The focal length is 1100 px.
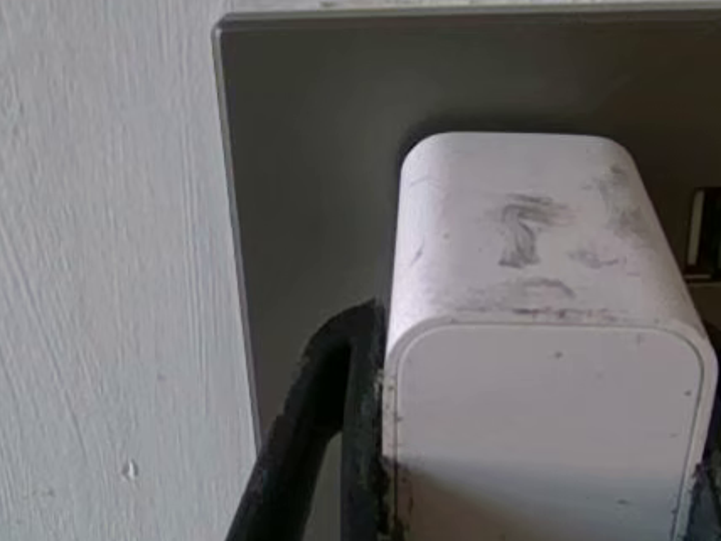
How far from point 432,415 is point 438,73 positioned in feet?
0.16

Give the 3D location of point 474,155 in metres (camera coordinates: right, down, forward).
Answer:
(0.013, -0.013, 0.126)

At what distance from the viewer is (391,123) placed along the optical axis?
0.13m

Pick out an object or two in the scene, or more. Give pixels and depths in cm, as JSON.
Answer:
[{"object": "dark grey square wall socket", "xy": [585, 90], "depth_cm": 13.1}, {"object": "small white cube-shaped adapter", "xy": [548, 445], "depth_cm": 9.9}]

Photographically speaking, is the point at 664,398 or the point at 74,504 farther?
the point at 74,504

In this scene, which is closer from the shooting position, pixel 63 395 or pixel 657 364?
pixel 657 364

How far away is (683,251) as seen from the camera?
0.14 m

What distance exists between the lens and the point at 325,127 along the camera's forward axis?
0.13 meters

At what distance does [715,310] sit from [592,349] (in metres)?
0.05

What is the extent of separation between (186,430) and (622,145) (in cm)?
7.4

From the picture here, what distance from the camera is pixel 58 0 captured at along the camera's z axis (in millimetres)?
137

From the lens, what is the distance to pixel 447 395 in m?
0.10

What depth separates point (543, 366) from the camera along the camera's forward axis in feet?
0.31

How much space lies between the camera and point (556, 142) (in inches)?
5.07

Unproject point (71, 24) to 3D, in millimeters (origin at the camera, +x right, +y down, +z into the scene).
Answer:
(-35, -29, 138)

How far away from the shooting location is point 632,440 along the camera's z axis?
9.8cm

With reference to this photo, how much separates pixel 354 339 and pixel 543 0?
0.157ft
